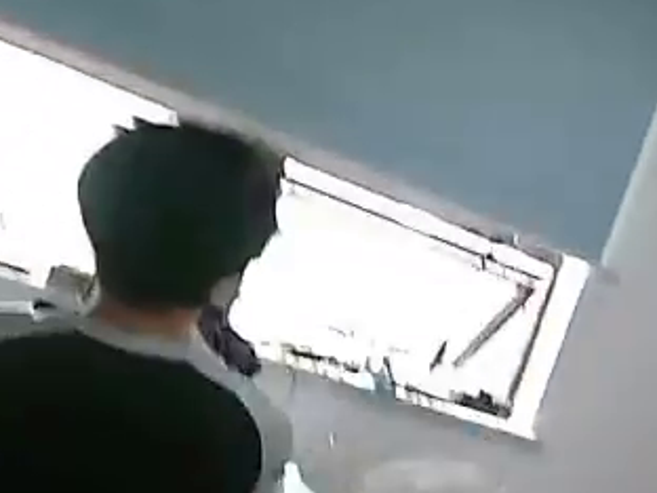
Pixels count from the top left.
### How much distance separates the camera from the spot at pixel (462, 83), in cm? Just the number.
236.4

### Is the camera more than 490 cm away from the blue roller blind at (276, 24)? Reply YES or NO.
NO

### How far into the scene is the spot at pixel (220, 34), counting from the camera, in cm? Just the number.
221.9

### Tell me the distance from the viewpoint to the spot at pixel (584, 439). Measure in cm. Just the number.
256.6

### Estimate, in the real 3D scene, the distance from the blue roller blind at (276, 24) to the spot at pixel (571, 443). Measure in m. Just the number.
1.338

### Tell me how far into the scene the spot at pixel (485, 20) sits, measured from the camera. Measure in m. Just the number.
2.372

